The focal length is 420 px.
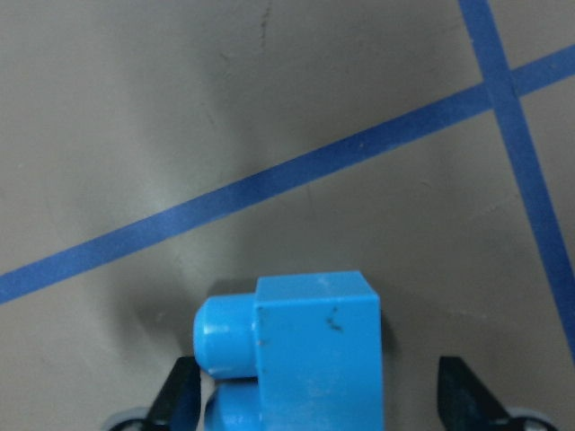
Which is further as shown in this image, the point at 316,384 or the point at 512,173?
the point at 512,173

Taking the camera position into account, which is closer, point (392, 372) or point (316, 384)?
point (316, 384)

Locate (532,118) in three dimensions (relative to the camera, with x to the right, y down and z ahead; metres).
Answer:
(0.087, -0.036, 0.149)

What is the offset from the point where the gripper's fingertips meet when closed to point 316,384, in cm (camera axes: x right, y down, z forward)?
(-0.4, -0.7, -3.4)

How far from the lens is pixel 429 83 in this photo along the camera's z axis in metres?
0.146

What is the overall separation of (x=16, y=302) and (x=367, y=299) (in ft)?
0.413

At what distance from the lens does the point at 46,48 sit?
0.465ft

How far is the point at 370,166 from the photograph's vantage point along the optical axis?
149 millimetres

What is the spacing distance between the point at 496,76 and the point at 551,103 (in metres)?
0.022

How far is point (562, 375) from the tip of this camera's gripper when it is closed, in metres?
0.093

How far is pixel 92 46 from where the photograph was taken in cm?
14.2

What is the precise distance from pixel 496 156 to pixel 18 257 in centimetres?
17.6

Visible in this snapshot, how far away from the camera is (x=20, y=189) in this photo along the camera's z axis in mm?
147

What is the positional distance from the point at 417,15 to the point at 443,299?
102mm

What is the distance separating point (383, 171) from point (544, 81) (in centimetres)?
6.5

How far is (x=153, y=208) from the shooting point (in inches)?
5.86

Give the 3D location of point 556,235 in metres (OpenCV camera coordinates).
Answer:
(0.099, 0.007, 0.154)

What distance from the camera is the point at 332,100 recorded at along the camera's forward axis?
0.146m

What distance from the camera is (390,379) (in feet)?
0.522

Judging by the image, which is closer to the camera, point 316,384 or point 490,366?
point 316,384

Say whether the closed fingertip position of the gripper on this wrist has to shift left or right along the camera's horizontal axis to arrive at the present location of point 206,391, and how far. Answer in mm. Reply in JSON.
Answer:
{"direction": "left", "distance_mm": 44}

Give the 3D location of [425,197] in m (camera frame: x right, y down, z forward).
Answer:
(0.049, -0.007, 0.151)

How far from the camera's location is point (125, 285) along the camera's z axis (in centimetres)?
15.2

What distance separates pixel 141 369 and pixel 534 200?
15.8cm
